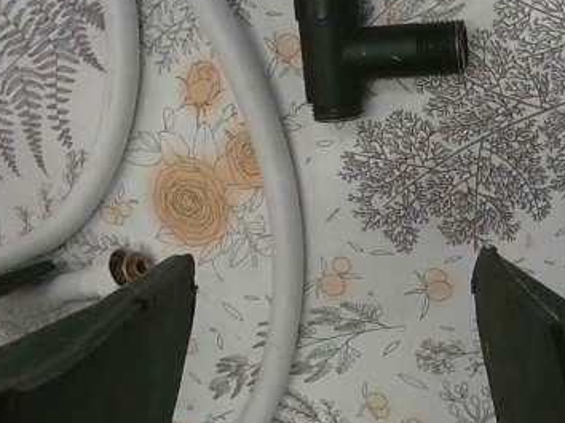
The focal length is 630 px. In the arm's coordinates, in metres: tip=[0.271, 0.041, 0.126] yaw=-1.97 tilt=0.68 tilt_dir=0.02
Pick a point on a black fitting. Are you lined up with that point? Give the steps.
Black fitting: at (345, 53)
Spot straight below the gripper: (427, 164)
Gap right in the picture ≈ -0.028 m
Gap up in the picture ≈ 0.045 m
Picture right, in the arm's axes = (cos(yaw), sin(yaw)) = (cos(-1.97), sin(-1.97)) = (-0.389, -0.921)
Picture up, in the arm's axes = (-sin(yaw), cos(yaw)) = (0.921, -0.389)
Move = gap right × picture right + gap up × picture up = -0.028 × (-0.389, -0.921) + 0.045 × (0.921, -0.389) = (0.052, 0.008) m
Goal = tip + move = (0.271, 0.041) + (0.052, 0.008) = (0.323, 0.049) m
Length of the move = √(0.052² + 0.008²) = 0.053 m
Lined up (within 0.02 m)? 0.053 ≥ 0.02, so no
